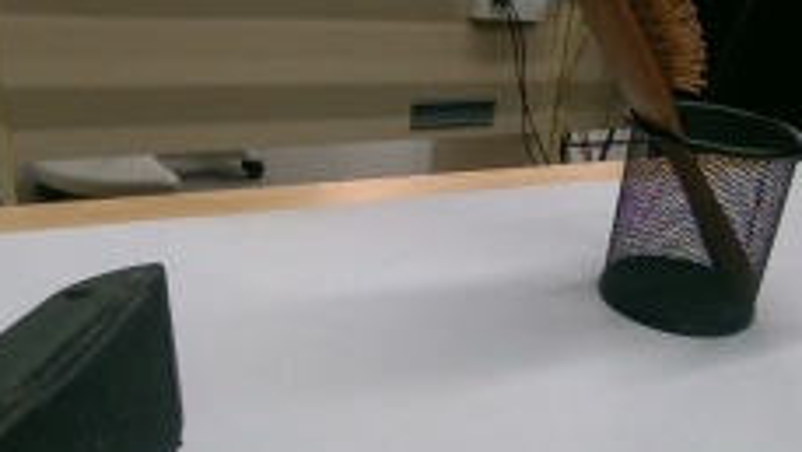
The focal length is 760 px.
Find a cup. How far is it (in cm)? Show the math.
Location: (705, 180)
Edges: (617, 203), (772, 234)
Apparent size = √((772 - 617)² + (234 - 203)²) = 158 px
Physical size ≈ 7.4 cm
Depth = focal length × physical size / apparent size = 760 × 7.4 / 158 = 35.6 cm
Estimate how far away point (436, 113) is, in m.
1.701
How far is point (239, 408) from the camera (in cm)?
28.9
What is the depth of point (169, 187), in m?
1.966
